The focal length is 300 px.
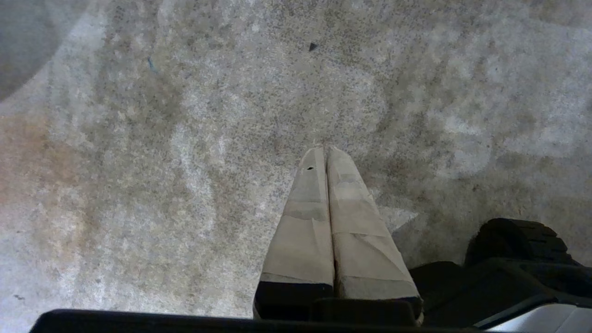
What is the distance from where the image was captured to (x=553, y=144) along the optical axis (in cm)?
47.6

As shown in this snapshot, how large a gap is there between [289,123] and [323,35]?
0.140 metres

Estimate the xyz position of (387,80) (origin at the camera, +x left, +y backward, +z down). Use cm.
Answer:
(-14.2, -45.9, -14.0)

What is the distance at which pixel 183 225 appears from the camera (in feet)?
1.728

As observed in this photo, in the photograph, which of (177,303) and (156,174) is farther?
(177,303)

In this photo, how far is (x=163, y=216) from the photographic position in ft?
1.719

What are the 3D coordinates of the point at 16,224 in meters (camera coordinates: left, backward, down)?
(0.503, -0.541, 0.095)

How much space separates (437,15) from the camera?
0.434 m

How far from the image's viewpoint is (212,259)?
1.775 feet

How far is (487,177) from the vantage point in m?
0.493

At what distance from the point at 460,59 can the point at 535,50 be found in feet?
0.354

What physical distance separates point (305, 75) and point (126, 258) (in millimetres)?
457

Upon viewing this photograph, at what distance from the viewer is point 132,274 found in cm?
55.6

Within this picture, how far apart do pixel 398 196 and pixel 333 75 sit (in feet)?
0.745

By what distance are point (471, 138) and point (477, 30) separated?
0.160m

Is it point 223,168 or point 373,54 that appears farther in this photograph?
point 223,168

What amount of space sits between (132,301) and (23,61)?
1.470ft

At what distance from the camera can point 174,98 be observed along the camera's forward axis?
1.553 feet

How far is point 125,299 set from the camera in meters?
0.571

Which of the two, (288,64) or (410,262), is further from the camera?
(410,262)

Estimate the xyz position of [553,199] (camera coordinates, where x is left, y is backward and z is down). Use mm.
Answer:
(-433, -499, 47)
